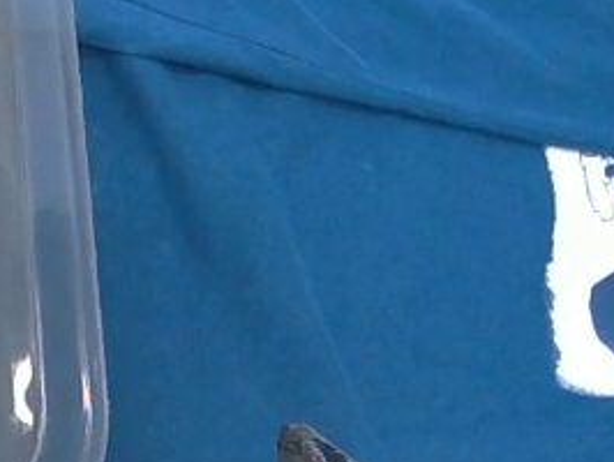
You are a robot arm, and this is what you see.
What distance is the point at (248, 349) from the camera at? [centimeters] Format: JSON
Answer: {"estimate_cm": 31.9}
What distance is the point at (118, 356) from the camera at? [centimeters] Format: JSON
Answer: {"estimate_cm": 29.5}
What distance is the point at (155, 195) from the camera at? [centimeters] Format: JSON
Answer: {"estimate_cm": 31.7}
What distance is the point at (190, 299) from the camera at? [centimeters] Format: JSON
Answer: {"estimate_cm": 31.3}
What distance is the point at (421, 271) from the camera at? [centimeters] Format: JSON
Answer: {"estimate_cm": 36.7}
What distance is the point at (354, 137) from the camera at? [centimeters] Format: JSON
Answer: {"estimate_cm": 36.6}
